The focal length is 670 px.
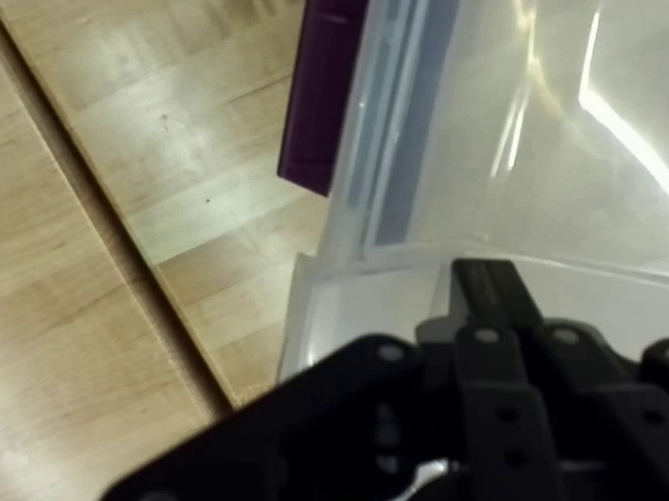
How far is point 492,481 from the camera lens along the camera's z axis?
82mm

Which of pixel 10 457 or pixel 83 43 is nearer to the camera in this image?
pixel 83 43

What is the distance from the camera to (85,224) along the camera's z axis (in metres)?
0.323

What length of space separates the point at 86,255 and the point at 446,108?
0.601 feet

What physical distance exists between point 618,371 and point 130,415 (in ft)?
0.961

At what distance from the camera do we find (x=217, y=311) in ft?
1.108

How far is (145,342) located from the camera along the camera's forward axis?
1.124ft

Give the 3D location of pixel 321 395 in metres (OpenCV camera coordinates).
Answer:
(-0.002, 0.023, 0.107)

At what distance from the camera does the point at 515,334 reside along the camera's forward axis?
127mm

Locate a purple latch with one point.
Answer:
[334,58]

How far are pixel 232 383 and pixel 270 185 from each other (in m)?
0.106

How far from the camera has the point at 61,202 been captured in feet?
1.048

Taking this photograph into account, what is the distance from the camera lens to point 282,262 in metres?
0.330

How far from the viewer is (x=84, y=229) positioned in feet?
1.062

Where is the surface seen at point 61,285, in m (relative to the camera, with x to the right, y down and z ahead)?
(-0.131, 0.017, 0.333)

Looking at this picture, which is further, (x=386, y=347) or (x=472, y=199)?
(x=472, y=199)

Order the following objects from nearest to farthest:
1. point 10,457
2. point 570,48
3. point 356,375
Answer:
point 356,375 < point 570,48 < point 10,457

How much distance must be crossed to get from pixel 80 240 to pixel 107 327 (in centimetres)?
4.5
